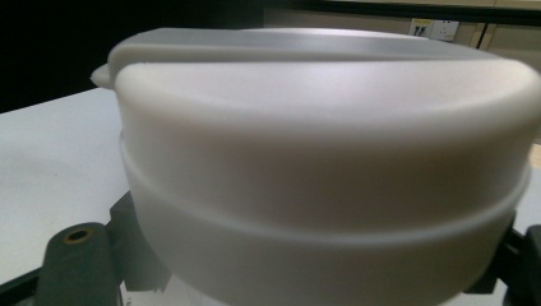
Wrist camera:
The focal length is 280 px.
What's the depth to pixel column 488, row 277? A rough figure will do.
8 cm.

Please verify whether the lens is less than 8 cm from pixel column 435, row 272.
Yes.

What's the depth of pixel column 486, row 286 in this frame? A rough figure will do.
8 cm.

